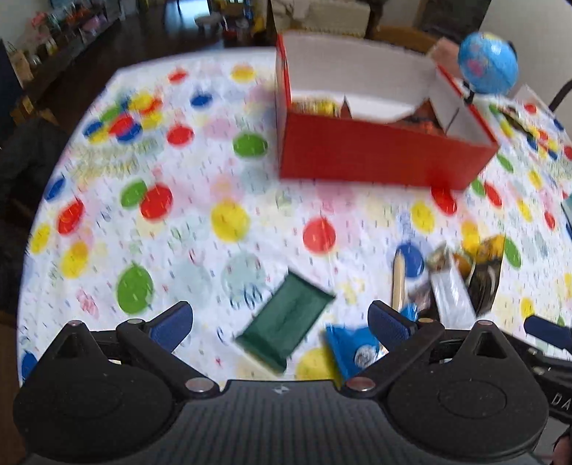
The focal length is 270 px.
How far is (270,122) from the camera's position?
37.4cm

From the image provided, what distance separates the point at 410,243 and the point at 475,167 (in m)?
0.14

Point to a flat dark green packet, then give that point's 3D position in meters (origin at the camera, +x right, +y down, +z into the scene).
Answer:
[287, 324], at (0.002, 0.082, 0.237)

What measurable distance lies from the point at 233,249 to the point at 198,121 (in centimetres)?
21.3

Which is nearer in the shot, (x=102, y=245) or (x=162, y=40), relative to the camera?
(x=102, y=245)

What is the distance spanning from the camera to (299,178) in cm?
31.9

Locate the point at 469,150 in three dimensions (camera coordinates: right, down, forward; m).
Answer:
(0.215, -0.097, 0.259)

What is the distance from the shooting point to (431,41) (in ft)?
2.26

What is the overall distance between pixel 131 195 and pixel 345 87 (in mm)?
372

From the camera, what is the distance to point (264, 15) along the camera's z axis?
4.921 feet

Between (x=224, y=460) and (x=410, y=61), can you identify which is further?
(x=410, y=61)

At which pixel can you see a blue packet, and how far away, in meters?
[351, 348], 0.212 meters

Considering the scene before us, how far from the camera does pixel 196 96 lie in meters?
0.40

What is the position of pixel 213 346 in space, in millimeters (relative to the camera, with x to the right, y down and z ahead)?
(-65, 102, 226)

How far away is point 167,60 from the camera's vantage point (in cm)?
46.4

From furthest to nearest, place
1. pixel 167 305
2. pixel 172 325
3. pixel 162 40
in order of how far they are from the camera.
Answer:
pixel 162 40 → pixel 167 305 → pixel 172 325

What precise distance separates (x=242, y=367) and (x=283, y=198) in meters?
0.18

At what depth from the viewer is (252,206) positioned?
0.986ft

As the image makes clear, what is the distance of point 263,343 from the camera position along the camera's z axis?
0.749ft
